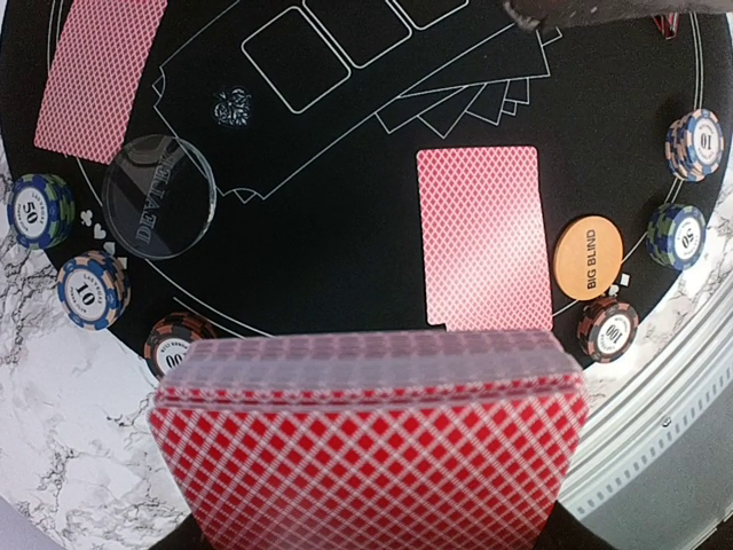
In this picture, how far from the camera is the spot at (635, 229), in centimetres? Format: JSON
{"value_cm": 19.4}
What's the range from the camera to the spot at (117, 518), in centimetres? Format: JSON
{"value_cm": 23.6}
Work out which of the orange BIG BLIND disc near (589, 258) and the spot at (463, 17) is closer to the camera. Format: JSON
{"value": "spot at (463, 17)"}
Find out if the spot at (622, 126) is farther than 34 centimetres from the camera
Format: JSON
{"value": false}
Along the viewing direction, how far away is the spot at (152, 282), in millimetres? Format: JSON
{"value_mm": 179}
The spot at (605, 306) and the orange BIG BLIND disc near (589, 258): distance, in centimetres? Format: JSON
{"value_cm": 3.1}
